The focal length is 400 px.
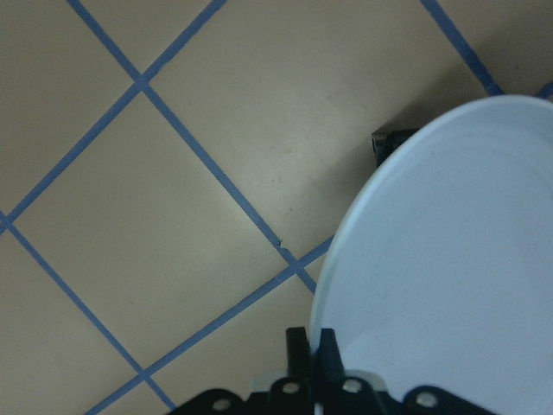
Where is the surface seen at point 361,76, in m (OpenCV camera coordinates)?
(0.072, -0.115, 0.348)

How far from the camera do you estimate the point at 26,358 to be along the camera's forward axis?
0.500 m

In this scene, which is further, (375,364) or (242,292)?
(242,292)

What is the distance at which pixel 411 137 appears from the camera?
168mm

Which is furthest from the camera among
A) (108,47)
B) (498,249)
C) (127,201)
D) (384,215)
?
(127,201)

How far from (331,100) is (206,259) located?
0.669ft

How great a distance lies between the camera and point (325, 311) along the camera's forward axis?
0.578 feet

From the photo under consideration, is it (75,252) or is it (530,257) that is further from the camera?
(75,252)

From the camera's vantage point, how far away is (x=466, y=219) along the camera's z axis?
0.197 metres

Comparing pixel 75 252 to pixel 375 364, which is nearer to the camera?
pixel 375 364

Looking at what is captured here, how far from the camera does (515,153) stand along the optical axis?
19.2cm

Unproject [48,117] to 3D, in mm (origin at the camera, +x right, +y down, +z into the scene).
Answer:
(-237, -95, 412)

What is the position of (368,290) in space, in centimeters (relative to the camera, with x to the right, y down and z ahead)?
(4.2, 3.8, 18.9)

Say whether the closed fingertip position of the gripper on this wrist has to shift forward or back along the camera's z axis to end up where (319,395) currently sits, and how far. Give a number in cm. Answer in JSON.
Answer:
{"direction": "back", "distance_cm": 3.2}

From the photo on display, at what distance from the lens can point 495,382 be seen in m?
0.221

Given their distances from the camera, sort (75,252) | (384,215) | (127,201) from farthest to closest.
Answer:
1. (75,252)
2. (127,201)
3. (384,215)

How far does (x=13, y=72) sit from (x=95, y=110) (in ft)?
0.316

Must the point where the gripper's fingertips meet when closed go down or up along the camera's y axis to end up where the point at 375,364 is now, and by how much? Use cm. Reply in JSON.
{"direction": "down", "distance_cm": 2.0}

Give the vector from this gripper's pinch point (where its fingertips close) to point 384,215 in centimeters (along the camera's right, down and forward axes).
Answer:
(3.5, -5.5, 2.0)

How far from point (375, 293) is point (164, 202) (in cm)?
27.9

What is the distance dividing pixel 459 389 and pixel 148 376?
37.0 cm

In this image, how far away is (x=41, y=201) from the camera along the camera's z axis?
439 mm

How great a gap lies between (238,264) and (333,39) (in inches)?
9.15

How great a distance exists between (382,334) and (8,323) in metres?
0.489

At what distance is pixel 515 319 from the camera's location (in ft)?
0.721

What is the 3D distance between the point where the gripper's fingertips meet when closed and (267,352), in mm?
293

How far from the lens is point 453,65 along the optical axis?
0.333 meters
